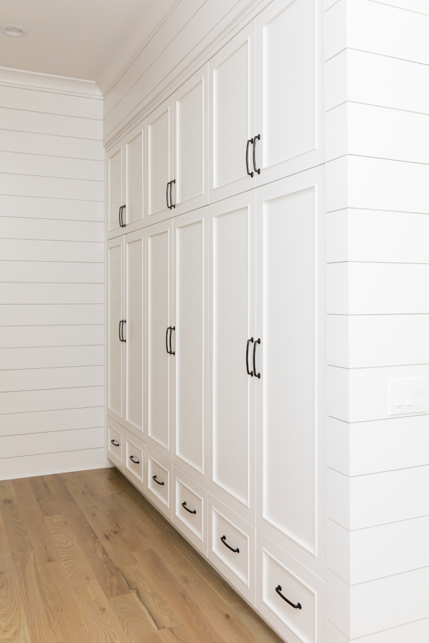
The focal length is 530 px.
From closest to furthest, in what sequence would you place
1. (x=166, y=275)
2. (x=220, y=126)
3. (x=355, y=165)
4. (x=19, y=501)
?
(x=355, y=165)
(x=220, y=126)
(x=166, y=275)
(x=19, y=501)

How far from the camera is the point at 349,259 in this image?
1.38 m

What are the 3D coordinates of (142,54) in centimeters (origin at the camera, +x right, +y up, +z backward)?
(-40, 149, -294)

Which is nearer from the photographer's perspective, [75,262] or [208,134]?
[208,134]

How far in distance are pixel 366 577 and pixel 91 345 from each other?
2803 millimetres

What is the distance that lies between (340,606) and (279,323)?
0.83 meters

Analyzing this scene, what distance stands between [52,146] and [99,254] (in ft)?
2.68

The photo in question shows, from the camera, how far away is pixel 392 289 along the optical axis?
4.74 ft

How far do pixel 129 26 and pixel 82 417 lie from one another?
2.55 metres

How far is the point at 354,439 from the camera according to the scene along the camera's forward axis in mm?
1397

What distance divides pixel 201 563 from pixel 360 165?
6.27 feet

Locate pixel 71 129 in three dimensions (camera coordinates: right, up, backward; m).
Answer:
(-1.02, 1.37, -3.76)

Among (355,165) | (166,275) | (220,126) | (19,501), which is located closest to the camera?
(355,165)

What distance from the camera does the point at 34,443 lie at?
12.1 feet

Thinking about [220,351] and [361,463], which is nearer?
[361,463]

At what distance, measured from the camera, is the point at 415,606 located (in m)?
1.50

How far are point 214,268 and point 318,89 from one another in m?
0.87

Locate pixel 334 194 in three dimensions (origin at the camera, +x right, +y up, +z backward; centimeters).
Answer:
(33, 35, -143)

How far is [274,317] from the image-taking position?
1.76 metres

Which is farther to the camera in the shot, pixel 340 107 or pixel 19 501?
pixel 19 501

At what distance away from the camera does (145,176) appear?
299 centimetres

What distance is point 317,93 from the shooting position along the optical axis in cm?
151

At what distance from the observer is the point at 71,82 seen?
144 inches
